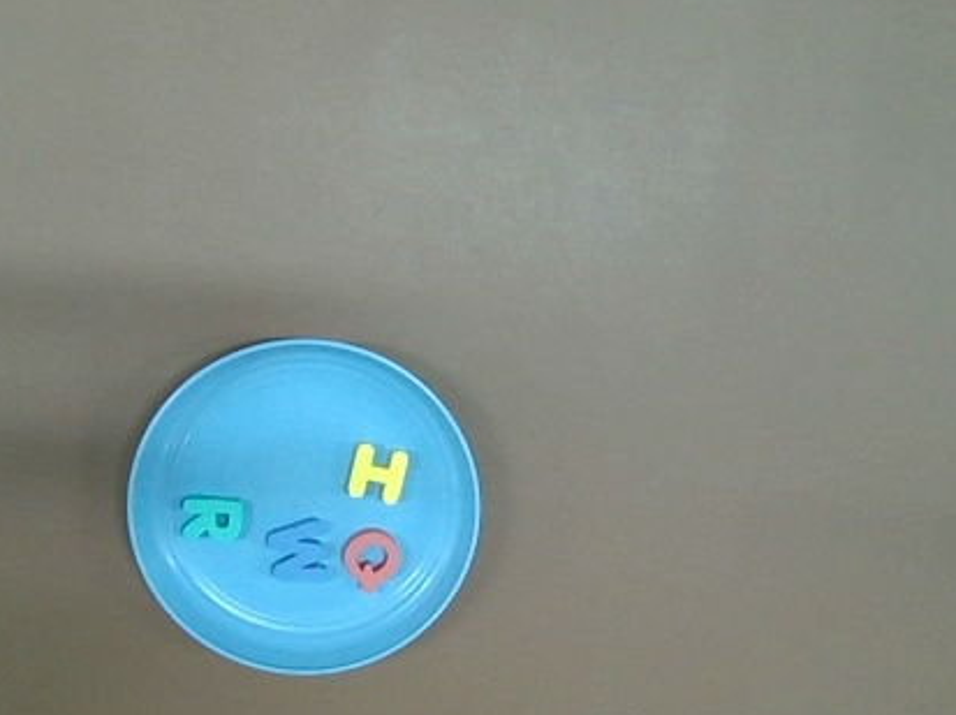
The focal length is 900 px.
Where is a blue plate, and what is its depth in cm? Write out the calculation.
Position in the image: (302, 482)
Opposite edges: (128, 506), (480, 506)
Apparent size = 480 - 128 = 352 px
Physical size ≈ 19.7 cm
Depth = focal length * physical size / apparent size = 900 * 19.7 / 352 = 50.4 cm
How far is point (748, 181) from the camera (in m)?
0.50
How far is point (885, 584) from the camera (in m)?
0.55
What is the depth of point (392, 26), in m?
0.47
